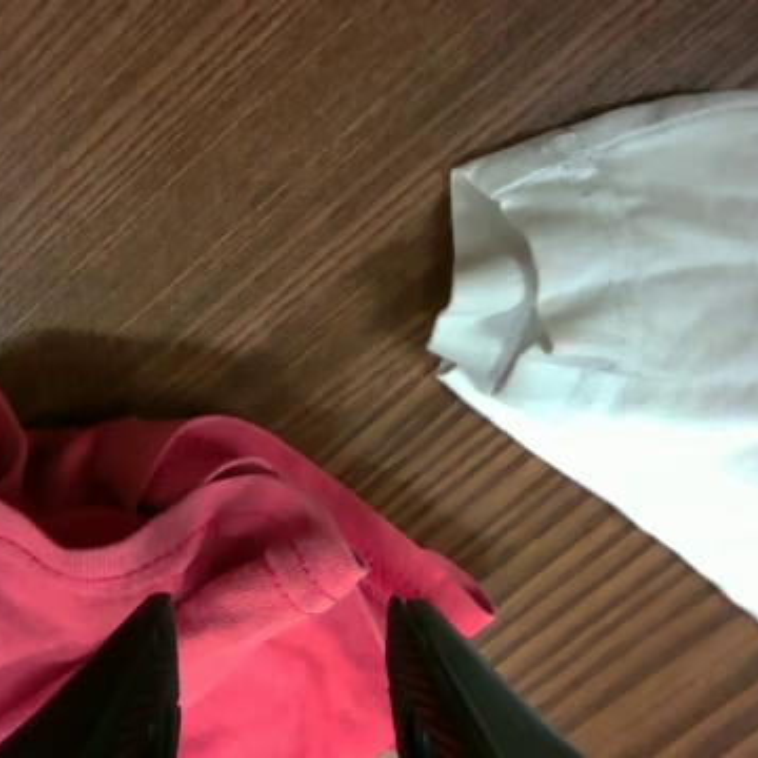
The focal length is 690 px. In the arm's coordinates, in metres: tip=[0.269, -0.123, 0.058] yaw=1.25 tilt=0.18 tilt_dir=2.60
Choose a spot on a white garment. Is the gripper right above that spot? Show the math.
White garment: at (710, 323)
Where the gripper would land: (290, 501)
Error right in the image ~ 0.087 m
Error up in the image ~ 0.033 m
Image right, in the arm's axes = (cos(yaw), sin(yaw)) = (cos(1.25), sin(1.25)) = (0.315, 0.949)
Image up, in the arm's axes = (-sin(yaw), cos(yaw)) = (-0.949, 0.315)
Move = error right * image right + error up * image up = 0.087 * (0.315, 0.949) + 0.033 * (-0.949, 0.315) = (-0.004, 0.093) m
Target = tip + move = (0.269, -0.123) + (-0.004, 0.093) = (0.265, -0.030) m
Distance to move = sqrt((-0.004)**2 + 0.093**2) = 0.093 m
Lined up (within 0.02 m)? 0.093 >= 0.02, so no
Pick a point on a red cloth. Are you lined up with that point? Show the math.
Red cloth: at (13, 529)
Where the gripper would land: (290, 501)
Error right in the image ~ -0.052 m
Error up in the image ~ -0.004 m
Image right, in the arm's axes = (cos(yaw), sin(yaw)) = (cos(1.25), sin(1.25)) = (0.315, 0.949)
Image up, in the arm's axes = (-sin(yaw), cos(yaw)) = (-0.949, 0.315)
Move = error right * image right + error up * image up = -0.052 * (0.315, 0.949) + (-0.004) * (-0.949, 0.315) = (-0.013, -0.051) m
Target = tip + move = (0.269, -0.123) + (-0.013, -0.051) = (0.256, -0.174) m
Distance to move = sqrt((-0.013)**2 + (-0.051)**2) = 0.053 m
Lined up (within 0.02 m)? 0.053 >= 0.02, so no
